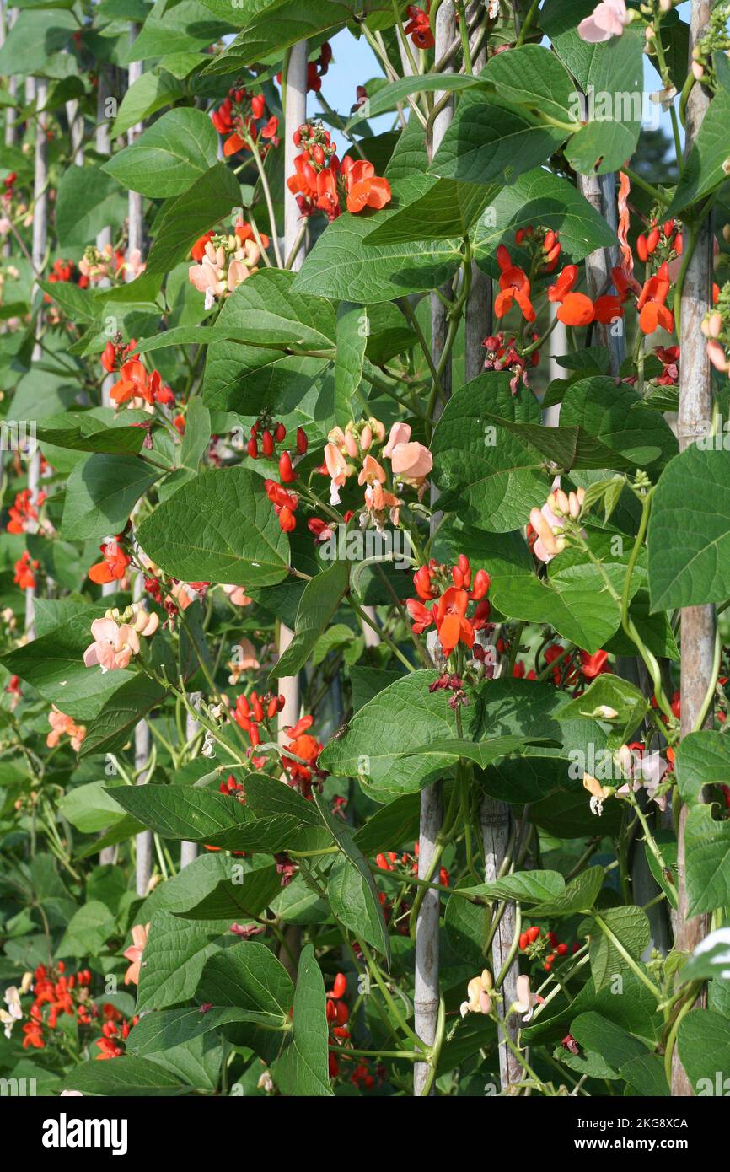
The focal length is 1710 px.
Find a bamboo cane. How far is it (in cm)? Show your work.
Location: (299, 259)
Edges: (292, 970), (299, 41)
Apparent span = √((299 − 292)² + (970 − 41)²) = 929 px
Physical span ≈ 70.3 cm
Distance from the camera = focal length × physical span / apparent span = 1710 × 70.3 / 929 = 129.4 cm
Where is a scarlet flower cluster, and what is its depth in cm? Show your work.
Location: (450, 601)
Edges: (450, 654), (459, 555)
Apparent span = √((459 − 450)² + (654 − 555)²) = 99 px
Physical span ≈ 6.0 cm
Distance from the camera = focal length × physical span / apparent span = 1710 × 6.0 / 99 = 103.6 cm
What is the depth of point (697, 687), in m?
0.933
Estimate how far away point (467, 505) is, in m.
1.047
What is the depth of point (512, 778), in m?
1.079
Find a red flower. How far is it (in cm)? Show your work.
Location: (512, 287)
Edges: (501, 244), (525, 320)
Apparent span = √((525 − 501)² + (320 − 244)²) = 80 px
Physical span ≈ 4.9 cm
Distance from the camera = focal length × physical span / apparent span = 1710 × 4.9 / 80 = 104.7 cm
